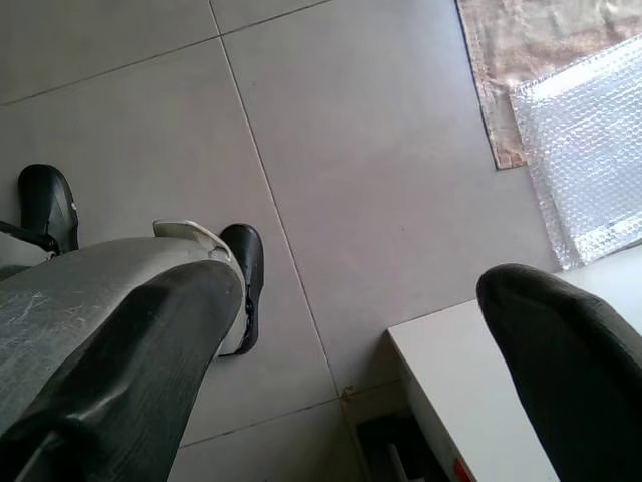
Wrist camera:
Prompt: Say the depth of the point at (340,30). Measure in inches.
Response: The point at (340,30) sits about 23.1 in away.

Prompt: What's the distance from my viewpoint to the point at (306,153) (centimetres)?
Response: Close to 61.1 cm.

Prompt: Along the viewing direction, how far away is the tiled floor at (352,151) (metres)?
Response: Looks like 0.612 m.

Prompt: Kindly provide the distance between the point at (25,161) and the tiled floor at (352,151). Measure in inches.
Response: 19.0 in

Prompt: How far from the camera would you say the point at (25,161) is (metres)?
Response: It's 0.593 m away.

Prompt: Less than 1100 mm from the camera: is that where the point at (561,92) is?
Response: yes

